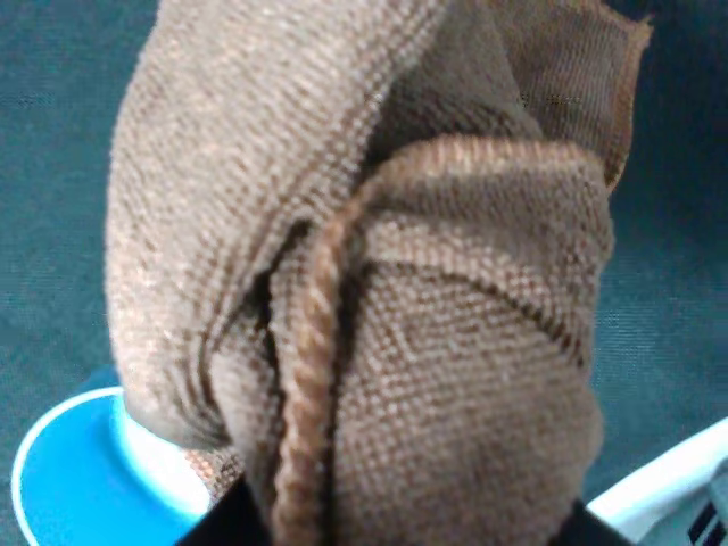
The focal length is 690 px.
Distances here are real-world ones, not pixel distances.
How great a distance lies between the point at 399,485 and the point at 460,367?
0.57 inches

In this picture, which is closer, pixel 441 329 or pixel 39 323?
pixel 441 329

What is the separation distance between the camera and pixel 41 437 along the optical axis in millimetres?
285

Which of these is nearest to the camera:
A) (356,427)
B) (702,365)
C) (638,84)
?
(356,427)

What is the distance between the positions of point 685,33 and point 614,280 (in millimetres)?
102

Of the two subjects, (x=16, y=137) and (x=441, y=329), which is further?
(x=16, y=137)

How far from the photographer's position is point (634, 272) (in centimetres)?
29.9

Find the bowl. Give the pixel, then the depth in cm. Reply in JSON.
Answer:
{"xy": [63, 488], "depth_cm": 30.9}

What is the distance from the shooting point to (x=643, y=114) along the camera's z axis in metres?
0.28

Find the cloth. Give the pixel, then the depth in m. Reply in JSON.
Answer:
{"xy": [377, 284], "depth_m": 0.082}

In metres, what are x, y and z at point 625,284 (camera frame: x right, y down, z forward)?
(0.113, 0.006, 0.301)

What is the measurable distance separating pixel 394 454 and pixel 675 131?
0.25 m

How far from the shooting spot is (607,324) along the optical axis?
30.9 cm

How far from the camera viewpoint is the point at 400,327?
0.262 ft

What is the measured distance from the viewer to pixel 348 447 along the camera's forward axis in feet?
0.25

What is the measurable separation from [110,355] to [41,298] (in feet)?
0.13

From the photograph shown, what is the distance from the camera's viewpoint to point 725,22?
0.26m

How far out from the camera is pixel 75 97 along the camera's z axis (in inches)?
11.24

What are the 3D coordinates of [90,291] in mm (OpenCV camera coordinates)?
(-124, 10, 316)
